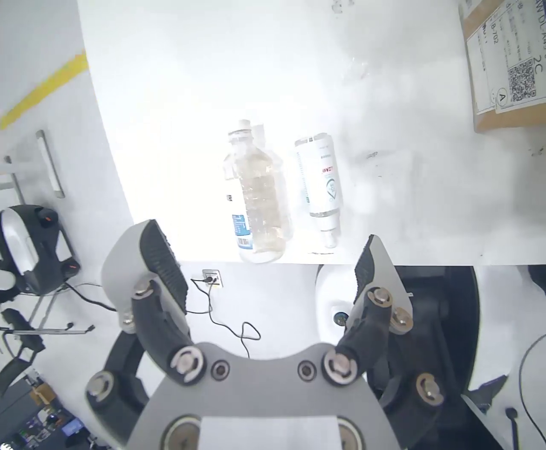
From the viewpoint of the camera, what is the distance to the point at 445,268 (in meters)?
0.592

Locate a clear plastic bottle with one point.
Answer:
(256, 201)

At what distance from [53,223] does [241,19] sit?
1.996 meters

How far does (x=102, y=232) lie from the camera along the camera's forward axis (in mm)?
1395

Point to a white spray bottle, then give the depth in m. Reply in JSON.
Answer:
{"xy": [321, 178], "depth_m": 0.235}

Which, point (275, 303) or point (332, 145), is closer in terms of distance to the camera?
point (332, 145)

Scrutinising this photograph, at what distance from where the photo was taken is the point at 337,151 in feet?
0.832

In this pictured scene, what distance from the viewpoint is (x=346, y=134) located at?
24.4 centimetres

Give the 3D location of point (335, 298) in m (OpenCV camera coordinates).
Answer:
(0.213, 0.218, 0.611)

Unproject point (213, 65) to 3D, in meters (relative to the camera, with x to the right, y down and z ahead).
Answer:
(-0.070, -0.215, 0.263)

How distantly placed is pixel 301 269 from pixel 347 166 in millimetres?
797

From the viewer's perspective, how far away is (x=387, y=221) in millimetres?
261

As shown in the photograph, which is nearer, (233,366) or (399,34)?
(233,366)

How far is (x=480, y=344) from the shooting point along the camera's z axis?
1.679 feet

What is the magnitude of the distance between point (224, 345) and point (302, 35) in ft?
5.139

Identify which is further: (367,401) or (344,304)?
(344,304)

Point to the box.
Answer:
(504, 64)

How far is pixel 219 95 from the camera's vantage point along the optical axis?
0.899 ft

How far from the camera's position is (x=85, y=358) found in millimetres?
2218

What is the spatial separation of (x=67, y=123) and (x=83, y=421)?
5.086 m
